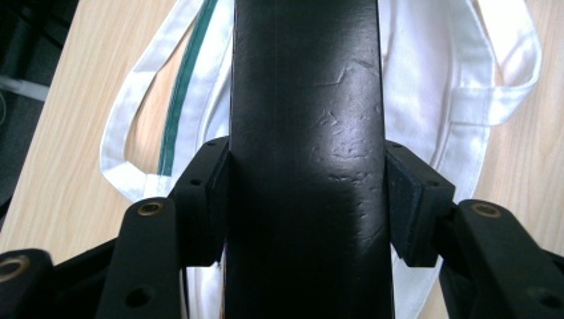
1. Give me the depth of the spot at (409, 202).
0.080 m.
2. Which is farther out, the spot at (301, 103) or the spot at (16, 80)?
The spot at (16, 80).
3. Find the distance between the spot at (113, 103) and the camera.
0.340 m.
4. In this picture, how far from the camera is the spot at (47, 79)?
1.305 m.
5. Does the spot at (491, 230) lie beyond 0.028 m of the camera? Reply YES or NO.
YES.
